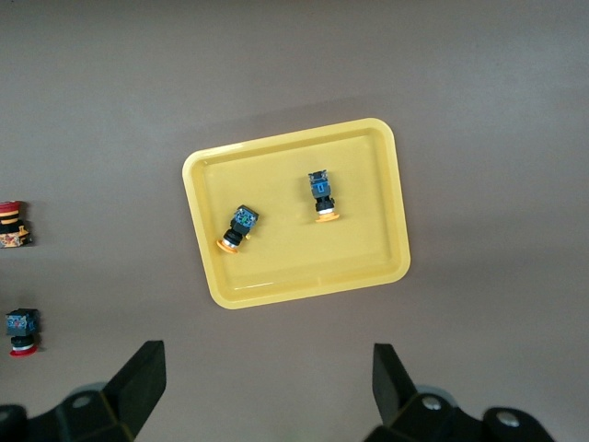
1. Guess how far the point at (41, 84) is from the lens. Use inches. Round it. Format: JSON
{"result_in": 22}
2. Find the distance between the point at (19, 99) and the point at (523, 53). Use inches. Round it. Format: JSON
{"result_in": 31}
3. Is the point at (235, 349) less than 20 in away from where the picture was taken? Format: JSON
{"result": false}
4. which of the point at (523, 53) and the point at (234, 372) does the camera see from farther away
Format: JSON
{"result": "point at (234, 372)"}
5. What is the distance between the point at (41, 84) and the point at (235, 349), measured point to point (inches)? Round it. Format: JSON
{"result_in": 21}
6. The point at (178, 46): more than 10 in from the lens or not? Format: JSON
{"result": true}
7. Could you work out the distance between the point at (234, 372) and the point at (178, 46) (inches)? Round it. Format: JSON
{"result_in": 22}
